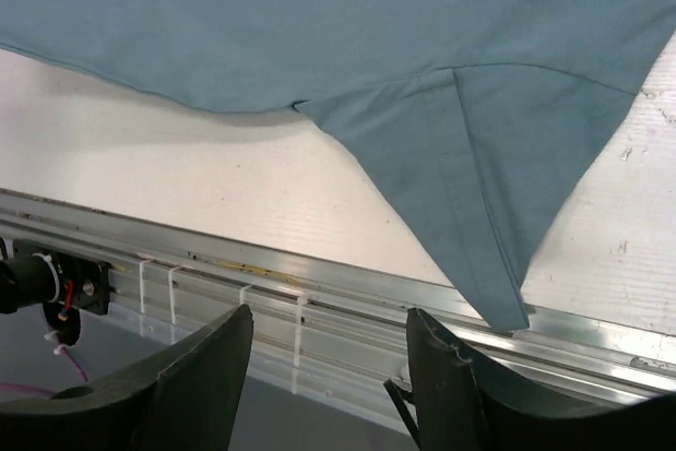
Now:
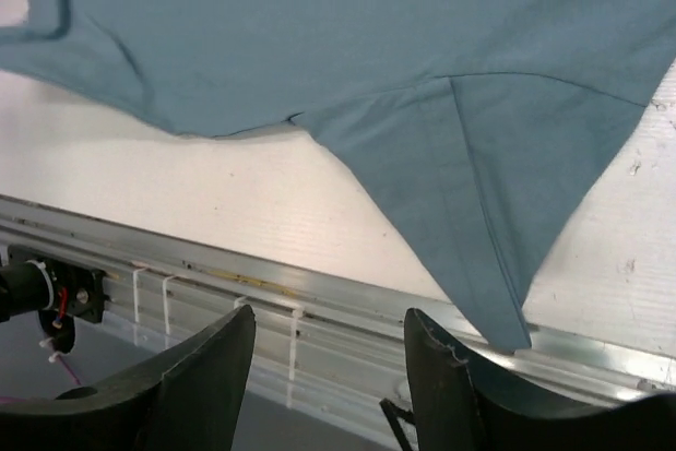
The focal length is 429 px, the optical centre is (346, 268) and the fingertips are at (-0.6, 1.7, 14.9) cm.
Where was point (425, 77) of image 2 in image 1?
[427, 69]
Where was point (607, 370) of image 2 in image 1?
[601, 349]
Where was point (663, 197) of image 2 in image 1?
[653, 180]
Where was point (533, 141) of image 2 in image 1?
[530, 129]
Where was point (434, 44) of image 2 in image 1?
[436, 36]
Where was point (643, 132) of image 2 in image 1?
[634, 119]
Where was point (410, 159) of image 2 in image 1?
[413, 148]
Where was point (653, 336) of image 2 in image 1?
[645, 314]
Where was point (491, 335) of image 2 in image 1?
[492, 318]
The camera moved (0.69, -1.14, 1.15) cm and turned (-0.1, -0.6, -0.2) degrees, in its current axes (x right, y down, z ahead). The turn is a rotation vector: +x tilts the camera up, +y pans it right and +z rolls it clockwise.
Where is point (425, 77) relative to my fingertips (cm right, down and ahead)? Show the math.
Match in image 1: (427, 69)
Lens distortion: small
Without the rotation = (427, 69) rotated by (0.1, 0.6, 0.2) degrees = (432, 68)
Shift in y = 68 - 77 = -9 px, too small to triangulate
Depth by eye: about 28.4 cm
Right of the camera: about 5.2 cm
Down from the camera: about -12.8 cm
From the fingertips = (right, down, depth) - fingertips = (5.2, -12.8, 28.4) - (-0.6, 1.7, 14.9) = (5.8, -14.5, 13.5) cm
Between the fingers? no
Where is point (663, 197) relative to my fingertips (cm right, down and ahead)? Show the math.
Match in image 1: (653, 180)
Lens distortion: small
Without the rotation = (653, 180) rotated by (0.1, 0.6, 0.2) degrees = (660, 180)
Shift in y = 180 - 197 = -17 px
Pixels from centre = 180 - 268 = -88 px
Depth = (focal length * move down - pixels from centre * move ahead) / shift = (429 * (-1.14) - (-88) * 1.15) / (-17) = (-489.06 - (-101.2)) / (-17) = -387.86 / (-17) = 22.8 cm
Right of the camera: about 17.1 cm
Down from the camera: about -3.9 cm
From the fingertips = (right, down, depth) - fingertips = (17.1, -3.9, 22.8) - (-0.6, 1.7, 14.9) = (17.7, -5.6, 7.9) cm
Between the fingers? no
